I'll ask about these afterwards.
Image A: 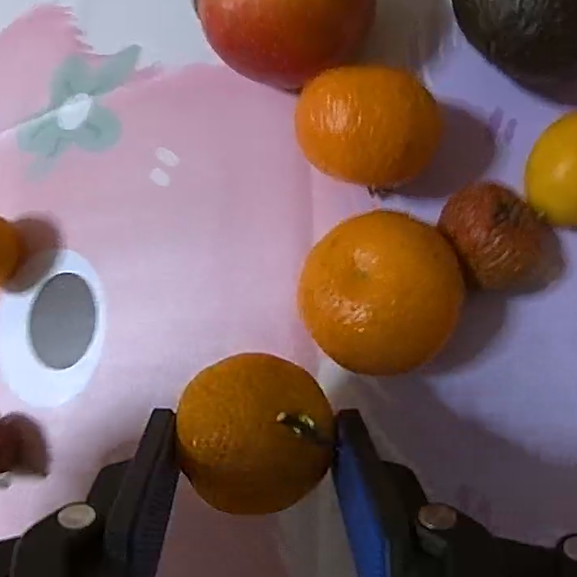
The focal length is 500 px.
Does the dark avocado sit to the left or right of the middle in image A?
Right.

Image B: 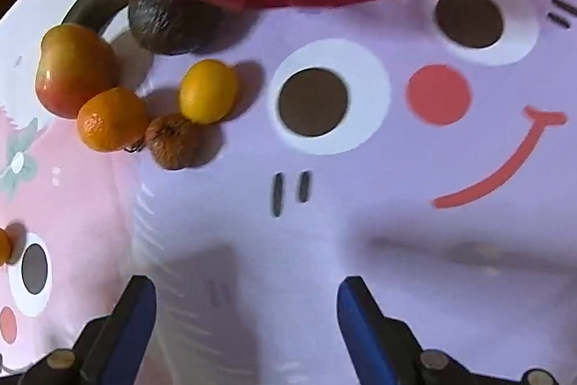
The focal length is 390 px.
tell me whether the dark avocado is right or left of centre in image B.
Left.

